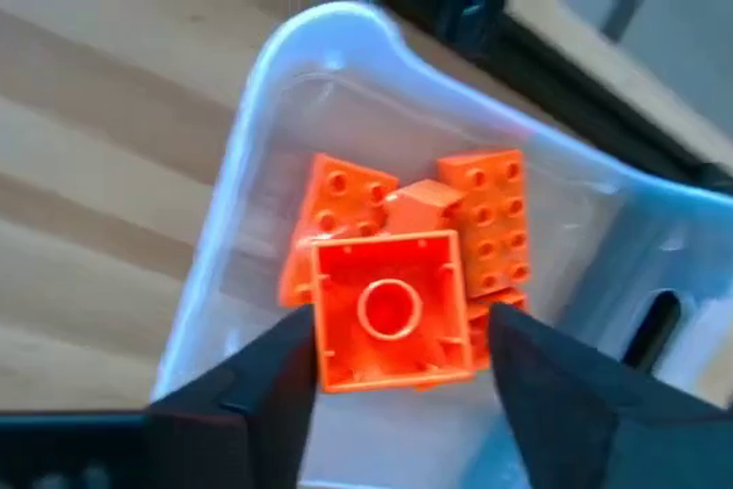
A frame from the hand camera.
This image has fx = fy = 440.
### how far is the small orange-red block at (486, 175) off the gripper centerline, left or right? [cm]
Estimate: 3.9cm to the right.

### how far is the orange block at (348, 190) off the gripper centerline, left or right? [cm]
Estimate: 1.9cm to the left.

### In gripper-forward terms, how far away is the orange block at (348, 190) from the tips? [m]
Approximately 0.077m.

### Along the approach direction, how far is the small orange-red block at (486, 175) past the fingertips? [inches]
The small orange-red block at (486, 175): 3.5in.

